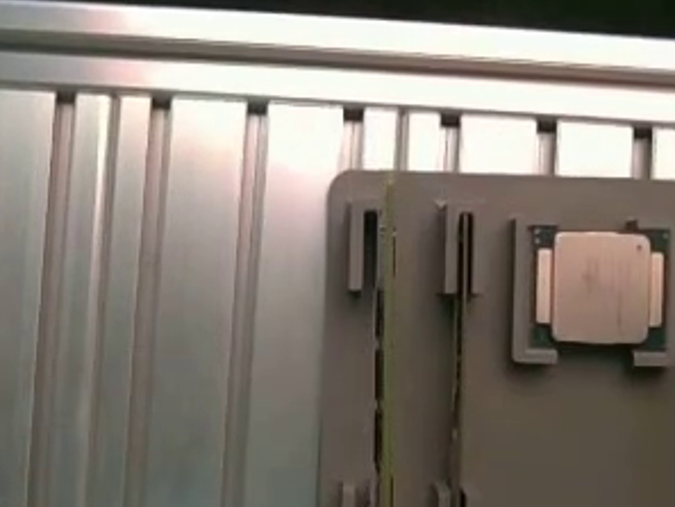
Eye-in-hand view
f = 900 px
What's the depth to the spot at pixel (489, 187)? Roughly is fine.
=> The camera is 362 mm from the spot at pixel (489, 187).
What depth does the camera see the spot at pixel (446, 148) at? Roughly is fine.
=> Approximately 374 mm.
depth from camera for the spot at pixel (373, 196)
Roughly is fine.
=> Close to 361 mm.
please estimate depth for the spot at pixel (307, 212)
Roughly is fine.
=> I'd say 367 mm.
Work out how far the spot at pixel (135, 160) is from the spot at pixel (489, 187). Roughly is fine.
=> About 145 mm.
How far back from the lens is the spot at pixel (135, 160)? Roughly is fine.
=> Estimated at 370 mm.
